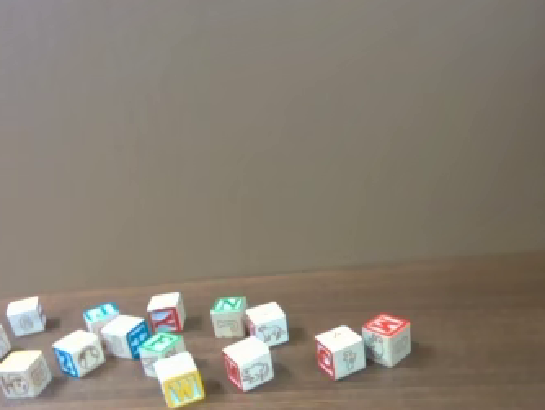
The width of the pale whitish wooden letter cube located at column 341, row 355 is 3.8 centimetres.
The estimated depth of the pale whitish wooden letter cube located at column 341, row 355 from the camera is 42.8 centimetres.
